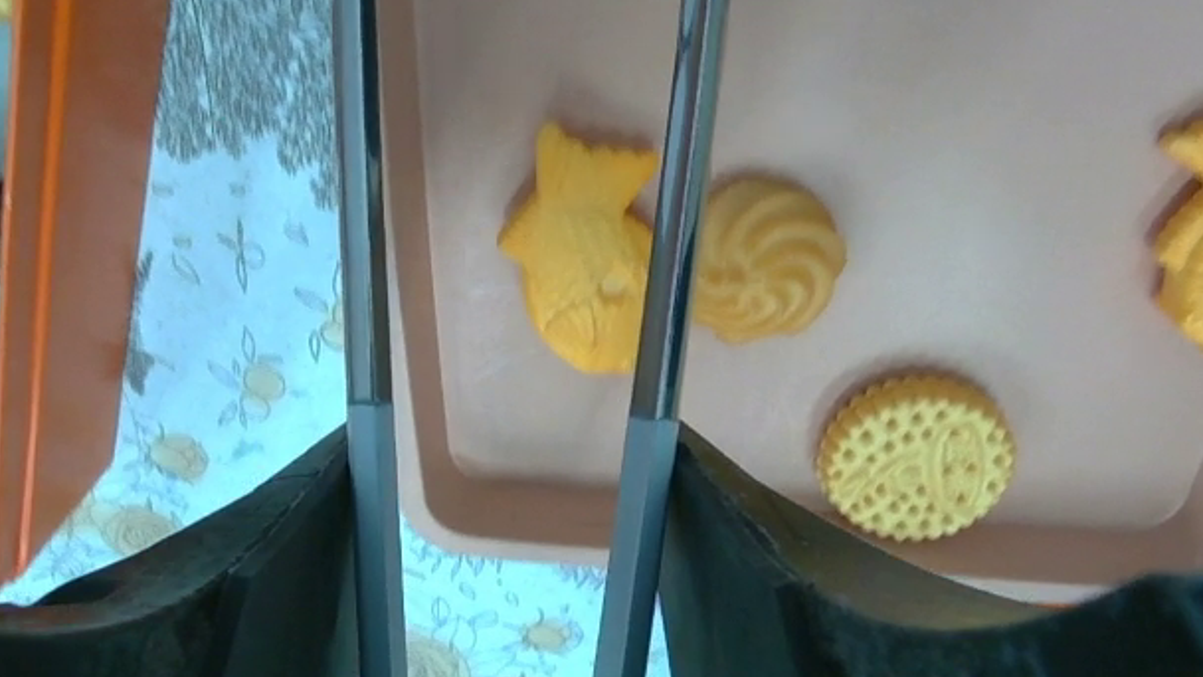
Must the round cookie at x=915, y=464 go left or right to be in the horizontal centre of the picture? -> left
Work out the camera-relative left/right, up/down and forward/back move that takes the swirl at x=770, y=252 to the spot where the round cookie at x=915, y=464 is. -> right 4.4 cm, down 5.3 cm, forward 2.3 cm
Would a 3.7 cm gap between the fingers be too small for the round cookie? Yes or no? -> yes
